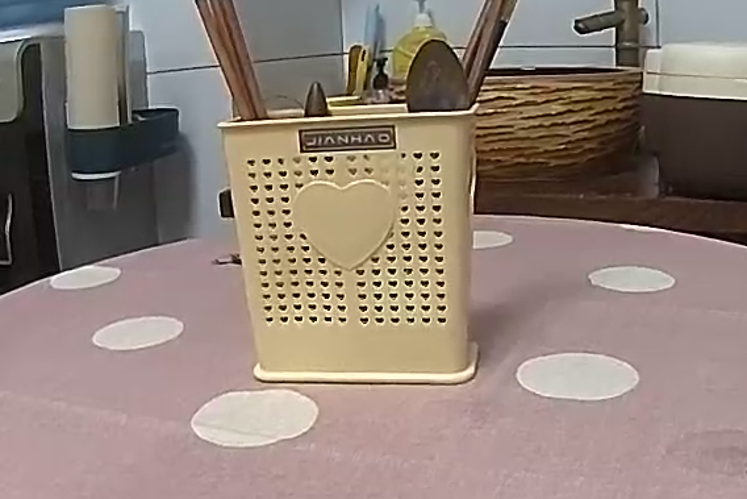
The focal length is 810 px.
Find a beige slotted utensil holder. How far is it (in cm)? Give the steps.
Location: (353, 212)
Endpoints: (346, 111), (349, 381)
Apparent span = sqrt((349 - 346)^2 + (381 - 111)^2) = 270 px
True span ≈ 15.6 cm
Distance = focal length * true span / apparent span = 810 * 15.6 / 270 = 46.8 cm
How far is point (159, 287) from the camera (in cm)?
67.5
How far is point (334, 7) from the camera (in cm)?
143.9
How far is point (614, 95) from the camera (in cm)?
104.4
